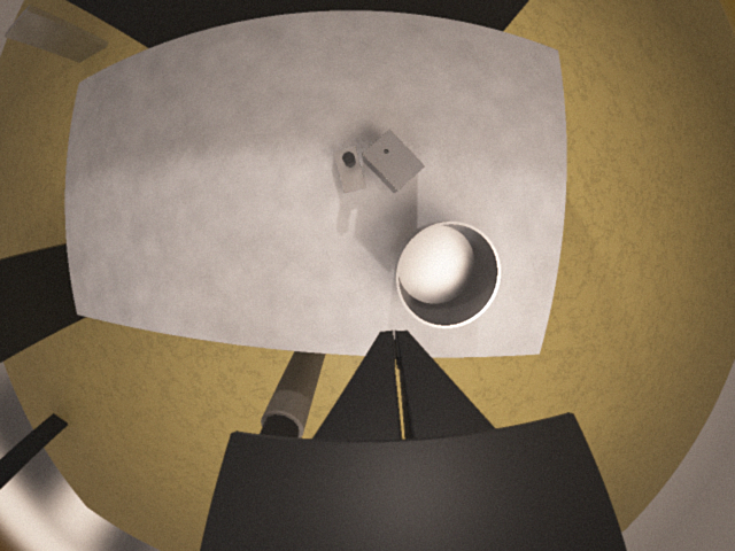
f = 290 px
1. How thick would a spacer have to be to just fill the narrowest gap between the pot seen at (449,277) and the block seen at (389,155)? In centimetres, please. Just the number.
5.9
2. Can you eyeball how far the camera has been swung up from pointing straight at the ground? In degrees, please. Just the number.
13
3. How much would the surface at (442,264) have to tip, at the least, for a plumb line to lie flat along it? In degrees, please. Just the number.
90
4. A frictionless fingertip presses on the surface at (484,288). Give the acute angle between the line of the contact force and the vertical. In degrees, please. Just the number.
87
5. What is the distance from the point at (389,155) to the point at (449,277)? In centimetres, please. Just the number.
21.3
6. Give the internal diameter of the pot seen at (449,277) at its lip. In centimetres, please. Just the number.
13.9
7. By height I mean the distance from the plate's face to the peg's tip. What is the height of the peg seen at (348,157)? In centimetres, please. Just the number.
3.6
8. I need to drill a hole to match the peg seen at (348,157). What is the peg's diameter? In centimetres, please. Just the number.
1.7
